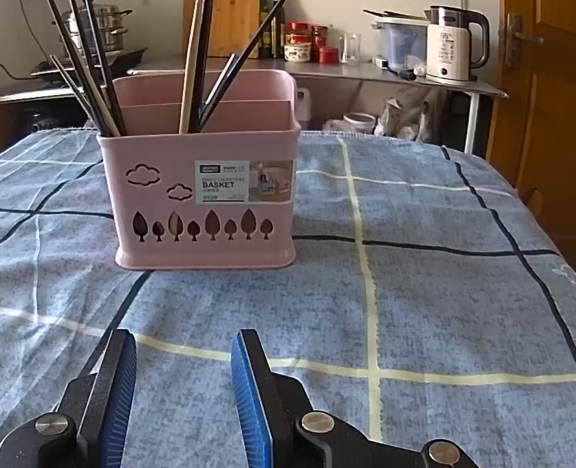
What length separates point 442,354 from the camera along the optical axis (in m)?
0.254

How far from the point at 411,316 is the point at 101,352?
205 mm

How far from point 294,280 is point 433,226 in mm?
171

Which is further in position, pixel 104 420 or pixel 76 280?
pixel 76 280

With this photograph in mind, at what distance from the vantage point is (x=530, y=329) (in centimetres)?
27.3

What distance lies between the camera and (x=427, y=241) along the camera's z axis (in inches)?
14.84

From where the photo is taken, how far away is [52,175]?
0.484 m

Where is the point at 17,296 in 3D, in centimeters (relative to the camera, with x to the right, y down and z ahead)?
(-20.2, 4.8, 27.1)

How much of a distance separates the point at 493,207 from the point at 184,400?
0.406 m

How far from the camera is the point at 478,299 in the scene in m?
0.306

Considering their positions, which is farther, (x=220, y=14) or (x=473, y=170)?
(x=220, y=14)

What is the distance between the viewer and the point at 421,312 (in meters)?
0.284

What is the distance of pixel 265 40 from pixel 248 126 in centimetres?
135.2

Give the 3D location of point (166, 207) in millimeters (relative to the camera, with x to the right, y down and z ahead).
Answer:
(-90, -20, 305)

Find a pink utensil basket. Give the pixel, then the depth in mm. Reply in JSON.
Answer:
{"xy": [208, 202], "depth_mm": 307}

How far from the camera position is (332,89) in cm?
161.5

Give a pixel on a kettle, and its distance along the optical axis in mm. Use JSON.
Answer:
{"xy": [455, 44], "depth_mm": 1114}

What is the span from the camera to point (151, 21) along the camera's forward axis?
1.536 meters

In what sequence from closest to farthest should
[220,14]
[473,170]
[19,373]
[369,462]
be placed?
[369,462] → [19,373] → [473,170] → [220,14]
